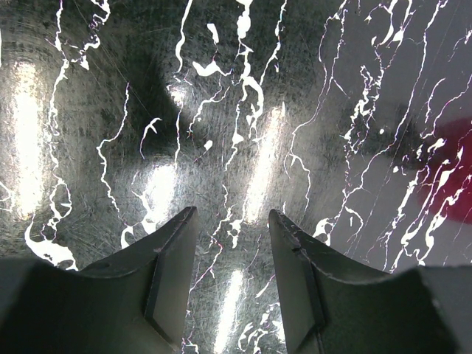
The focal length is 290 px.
Prompt: Does the red cloth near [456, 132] appear on the right-hand side relative to the gripper?
Response: yes

Prompt: Along the tool's pointing axis, how far past the tip is the red cloth (centimeters)?
Response: 14.2 centimeters

